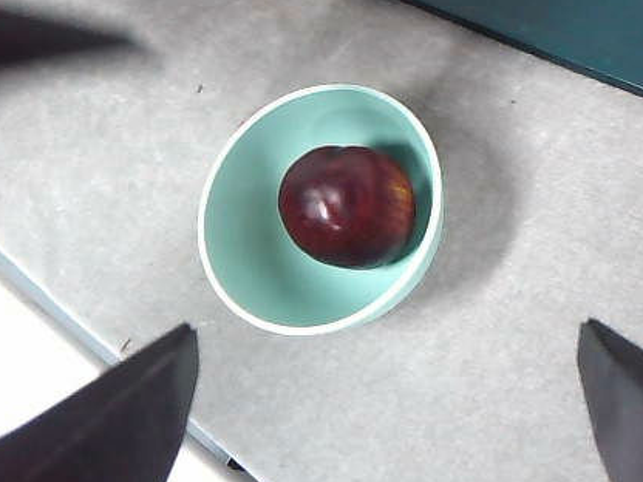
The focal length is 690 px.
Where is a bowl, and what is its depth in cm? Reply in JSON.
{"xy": [252, 258], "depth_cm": 33.4}
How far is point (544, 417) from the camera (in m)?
0.304
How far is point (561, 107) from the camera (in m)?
0.352
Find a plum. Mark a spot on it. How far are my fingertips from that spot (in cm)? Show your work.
Where the fingertips would meet: pixel (393, 344), depth ≈ 12.3 cm
Plum: pixel (345, 206), depth ≈ 30.6 cm
Forward = object depth − fingertip depth = 30.6 − 12.3 = 18.3 cm
Right of the fingertips ≈ -2.0 cm
Down from the fingertips ≈ -1.7 cm
Straight-line distance = √(forward² + right² + down²) = √(18.3² + (-2.0)² + (-1.7)²) = 18.5 cm
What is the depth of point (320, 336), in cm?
35.3
